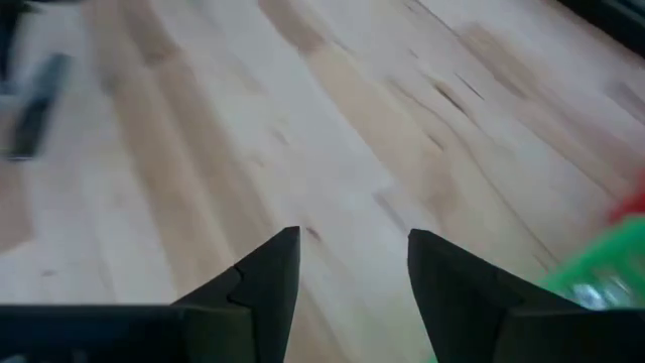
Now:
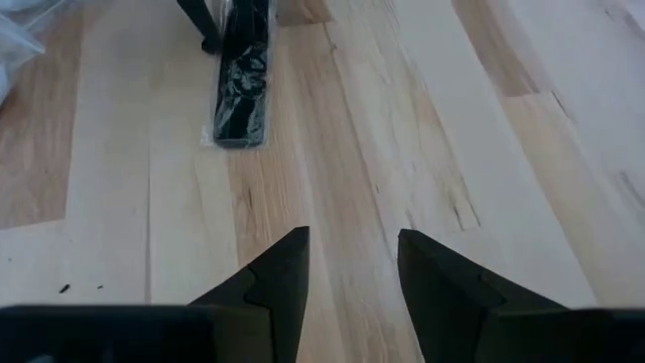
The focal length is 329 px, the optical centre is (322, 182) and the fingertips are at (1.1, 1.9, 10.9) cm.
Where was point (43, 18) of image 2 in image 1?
out of view
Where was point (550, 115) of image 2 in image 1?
[336, 55]
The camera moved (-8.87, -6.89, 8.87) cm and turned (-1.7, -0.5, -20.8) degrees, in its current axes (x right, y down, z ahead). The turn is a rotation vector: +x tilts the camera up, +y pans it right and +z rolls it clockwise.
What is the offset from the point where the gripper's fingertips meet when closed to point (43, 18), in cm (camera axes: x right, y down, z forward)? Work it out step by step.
Match in image 1: out of view, so can't triangulate
Depth by eye ≈ 21.6 cm
Right of the camera ≈ -18.5 cm
Down from the camera ≈ -10.9 cm
From the fingertips = (right, down, depth) - fingertips = (-18.5, -10.9, 21.6) - (1.1, 1.9, 10.9) = (-19.6, -12.8, 10.7) cm
Would the fingertips close on that exact spot? no
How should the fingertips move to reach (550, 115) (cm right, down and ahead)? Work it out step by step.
Match in image 1: (336, 55)
Lens distortion: small
With the camera's turn undone = (336, 55) rotated by (1.7, 0.5, 20.8) degrees = (386, 58)
Parallax in x = 386 - 550 = -164 px
Pixels from centre = 386 - 322 = 64 px
Depth = (focal length × move right - pixels from centre × move ahead) / parallax = (329 × (-8.87) - 64 × 8.87) / (-164) = (-2918.23 - 567.68) / (-164) = -3485.91 / (-164) = 21.3 cm
Right of the camera ≈ 15.0 cm
Down from the camera ≈ -4.4 cm
From the fingertips = (right, down, depth) - fingertips = (15.0, -4.4, 21.3) - (1.1, 1.9, 10.9) = (13.9, -6.3, 10.4) cm
Would the fingertips close on that exact spot? no
